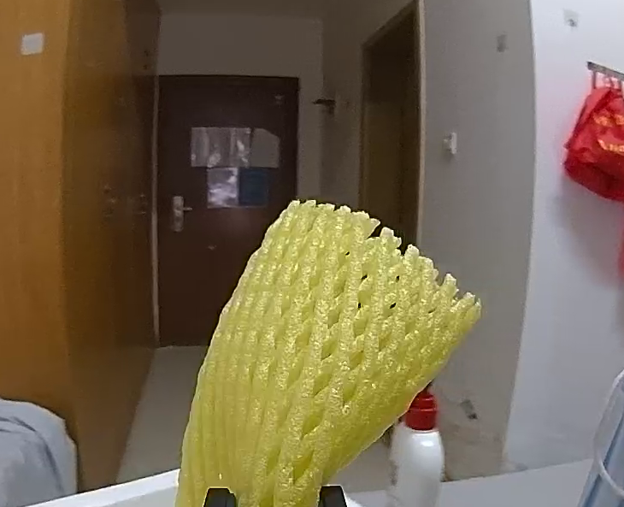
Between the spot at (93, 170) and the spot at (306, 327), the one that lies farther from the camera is the spot at (93, 170).
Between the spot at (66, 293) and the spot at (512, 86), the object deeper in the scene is the spot at (512, 86).
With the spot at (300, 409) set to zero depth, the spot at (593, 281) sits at one hundred thirty-seven centimetres.
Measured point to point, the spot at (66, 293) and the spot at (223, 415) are one hundred thirty-five centimetres apart.
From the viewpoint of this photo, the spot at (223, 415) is twelve centimetres away.
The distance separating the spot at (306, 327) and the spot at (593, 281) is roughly one hundred sixty-one centimetres.
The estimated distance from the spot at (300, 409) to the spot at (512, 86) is one hundred sixty-three centimetres.
